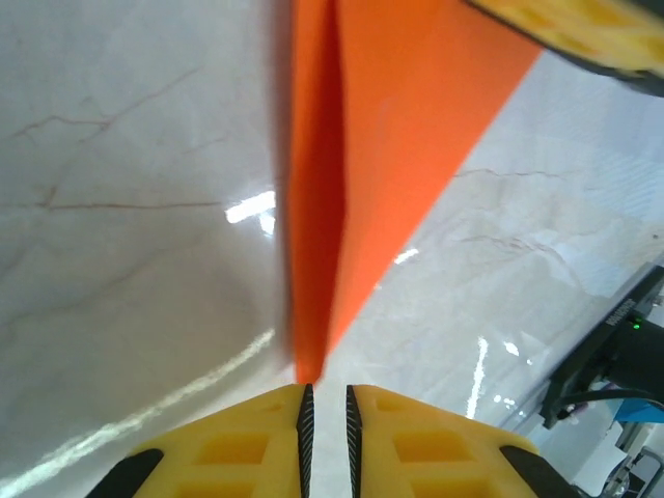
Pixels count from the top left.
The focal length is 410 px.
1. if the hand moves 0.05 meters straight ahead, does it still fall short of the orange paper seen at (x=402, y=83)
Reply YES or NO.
NO
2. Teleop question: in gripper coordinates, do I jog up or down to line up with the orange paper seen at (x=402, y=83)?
up
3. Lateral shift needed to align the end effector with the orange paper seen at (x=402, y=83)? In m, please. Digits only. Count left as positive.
-0.016
